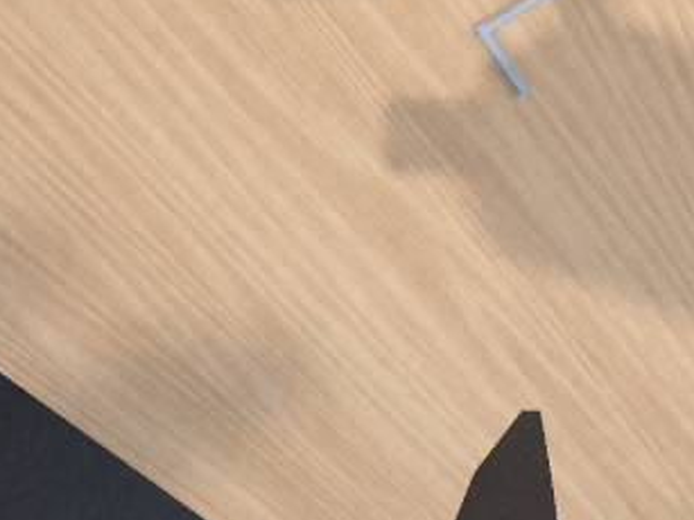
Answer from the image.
Quick one: pixel x=566, y=344 or pixel x=410, y=14, which is farther out from the camera?
(a) pixel x=566, y=344
(b) pixel x=410, y=14
=> a
When you look at this picture and think about how far things are from the camera, which would you say is nearer, pixel x=613, y=414 or pixel x=55, y=10?
(a) pixel x=55, y=10
(b) pixel x=613, y=414
=> a
Let me know the depth of pixel x=319, y=435.
(a) 0.289 m
(b) 0.454 m
=> b
Given pixel x=611, y=478 and pixel x=559, y=195, return the one closer to the camera.
(a) pixel x=559, y=195
(b) pixel x=611, y=478
=> a
